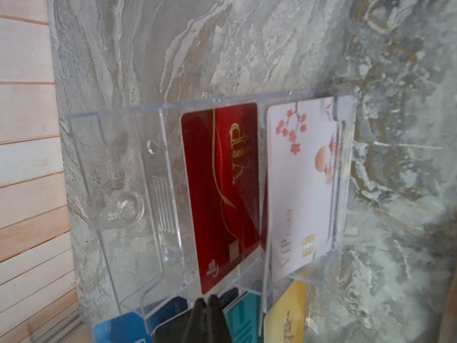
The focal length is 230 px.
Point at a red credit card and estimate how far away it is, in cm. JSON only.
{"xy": [220, 132], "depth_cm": 10.7}
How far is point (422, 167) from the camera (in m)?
0.111
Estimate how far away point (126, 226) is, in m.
0.297
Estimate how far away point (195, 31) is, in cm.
15.9
